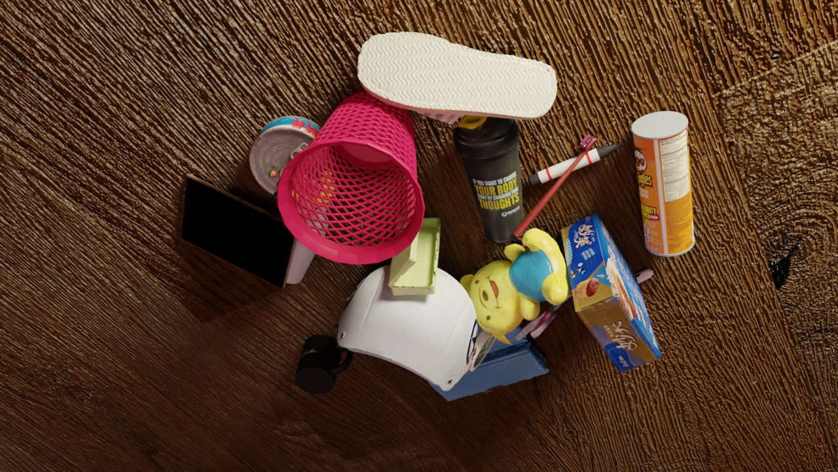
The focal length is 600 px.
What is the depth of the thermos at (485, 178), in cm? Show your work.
Opposite edges: (489, 116), (496, 243)
Physical size across the view ≈ 19.2 cm
Size in the image = √((496 - 489)² + (243 - 116)²) = 127 px
Distance = focal length × physical size / size in the image = 600 × 19.2 / 127 = 90.7 cm
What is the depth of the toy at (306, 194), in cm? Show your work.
Opposite edges: (281, 191), (337, 191)
Physical size across the view ≈ 8.5 cm
Size in the image = 337 - 281 = 56 px
Distance = focal length × physical size / size in the image = 600 × 8.5 / 56 = 91.1 cm
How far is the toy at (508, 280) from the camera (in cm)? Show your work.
Opposite edges: (477, 320), (564, 258)
Physical size across the view ≈ 17.9 cm
Size in the image = √((564 - 477)² + (320 - 258)²) = 107 px
Distance = focal length × physical size / size in the image = 600 × 17.9 / 107 = 100.4 cm
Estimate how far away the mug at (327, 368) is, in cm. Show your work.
Opposite edges: (336, 339), (299, 387)
Physical size across the view ≈ 11.9 cm
Size in the image = √((336 - 299)² + (387 - 339)²) = 61 px
Distance = focal length × physical size / size in the image = 600 × 11.9 / 61 = 117.0 cm
